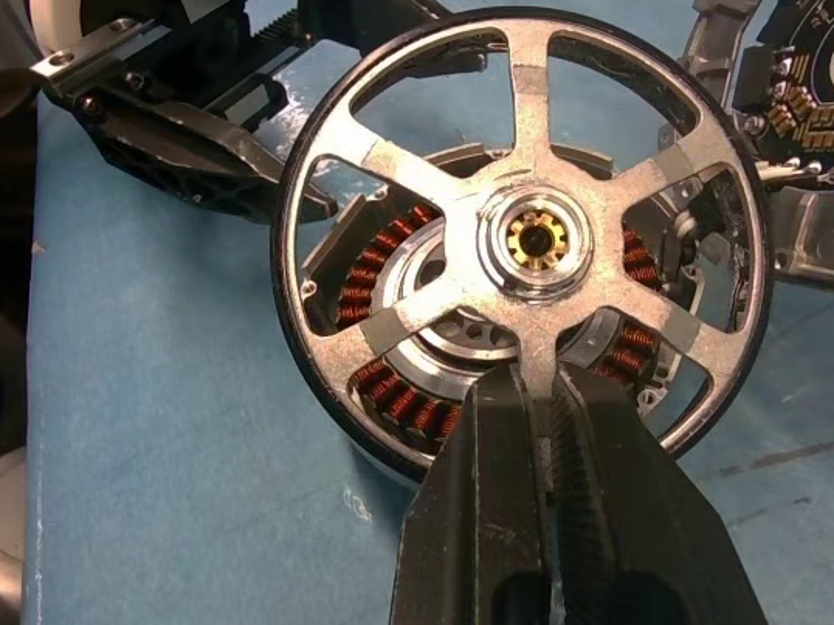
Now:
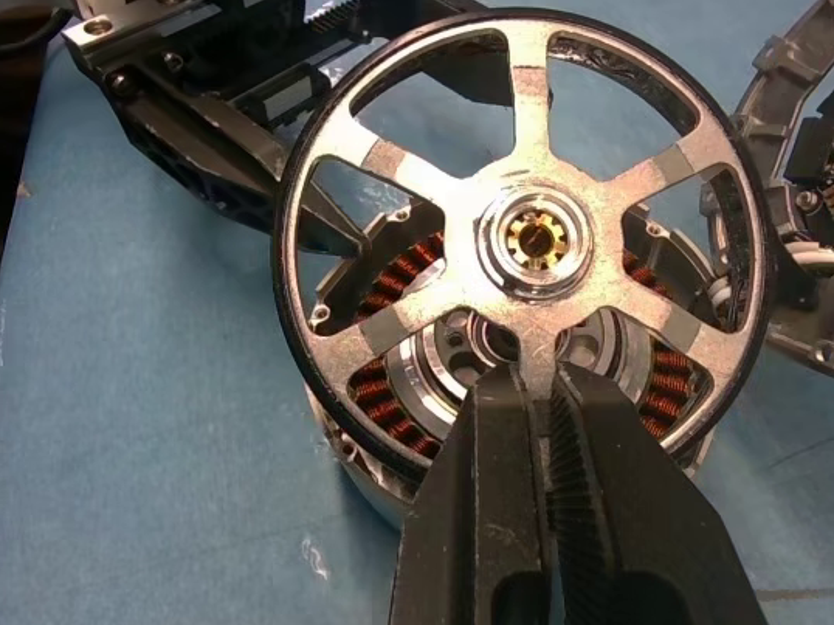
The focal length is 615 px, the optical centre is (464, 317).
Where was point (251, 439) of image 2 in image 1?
[282, 414]
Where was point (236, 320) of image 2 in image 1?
[250, 316]
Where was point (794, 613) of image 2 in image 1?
[812, 467]
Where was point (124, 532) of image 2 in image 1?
[179, 517]
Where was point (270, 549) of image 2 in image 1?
[315, 505]
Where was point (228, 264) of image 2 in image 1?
[235, 270]
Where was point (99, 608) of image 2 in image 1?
[168, 586]
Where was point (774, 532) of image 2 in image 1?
[779, 401]
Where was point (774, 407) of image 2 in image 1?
hidden
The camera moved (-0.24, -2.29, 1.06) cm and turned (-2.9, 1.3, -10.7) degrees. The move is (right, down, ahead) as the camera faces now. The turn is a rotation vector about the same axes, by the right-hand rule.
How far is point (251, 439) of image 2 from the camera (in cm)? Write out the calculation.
Same point in image 1: (282, 414)
Lens distortion: small
With the camera's turn undone = (282, 414) rotated by (2.9, -1.3, 10.7) degrees = (256, 346)
Shift in y = 346 - 439 = -93 px
Pixels from centre = 346 - 317 = 29 px
Depth = (focal length × move down - pixels from centre × move ahead) / shift = (615 × (-2.29) - 29 × 1.06) / (-93) = (-1408.35 - 30.74) / (-93) = -1439.09 / (-93) = 15.5 cm
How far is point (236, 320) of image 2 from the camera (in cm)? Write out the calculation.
Same point in image 1: (250, 316)
Lens distortion: small
With the camera's turn undone = (250, 316) rotated by (2.9, -1.3, 10.7) degrees = (241, 243)
Shift in y = 243 - 320 = -77 px
Pixels from centre = 243 - 317 = -74 px
Depth = (focal length × move down - pixels from centre × move ahead) / shift = (615 × (-2.29) - (-74) × 1.06) / (-77) = (-1408.35 - (-78.44)) / (-77) = -1329.91 / (-77) = 17.3 cm
